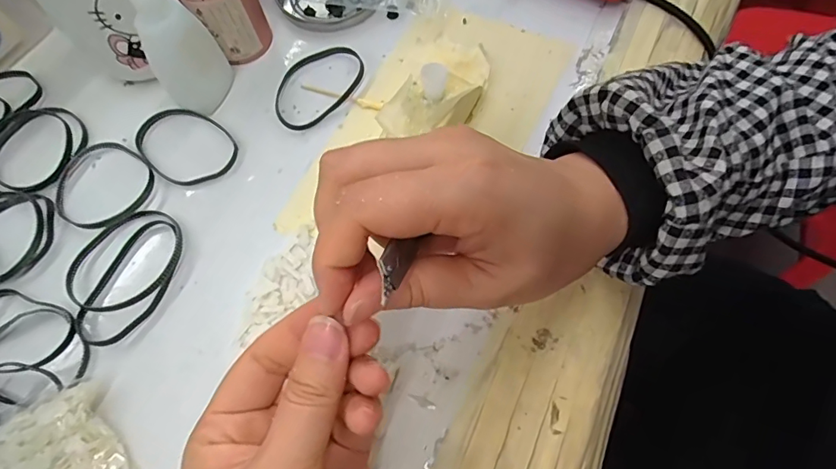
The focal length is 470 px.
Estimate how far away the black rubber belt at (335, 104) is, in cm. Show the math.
Endpoints: (277, 118), (358, 54)
Actual size ≈ 6.8 cm
Size in pixels = sqrt((358 - 277)^2 + (118 - 54)^2) = 103 px
Distance from the camera = focal length * actual size / size in pixels = 470 * 6.8 / 103 = 31.0 cm
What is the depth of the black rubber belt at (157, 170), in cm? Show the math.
Endpoints: (135, 147), (238, 147)
Actual size ≈ 6.5 cm
Size in pixels = 238 - 135 = 103 px
Distance from the camera = focal length * actual size / size in pixels = 470 * 6.5 / 103 = 29.7 cm
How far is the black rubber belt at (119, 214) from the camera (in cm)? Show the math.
Endpoints: (57, 185), (154, 185)
Actual size ≈ 5.8 cm
Size in pixels = 154 - 57 = 97 px
Distance from the camera = focal length * actual size / size in pixels = 470 * 5.8 / 97 = 28.1 cm
